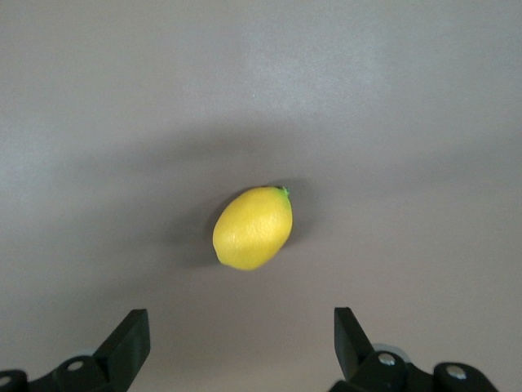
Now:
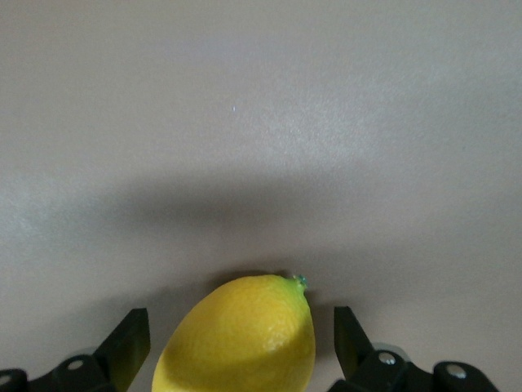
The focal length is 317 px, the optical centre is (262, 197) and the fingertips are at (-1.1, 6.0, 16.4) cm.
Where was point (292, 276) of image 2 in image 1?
[282, 187]
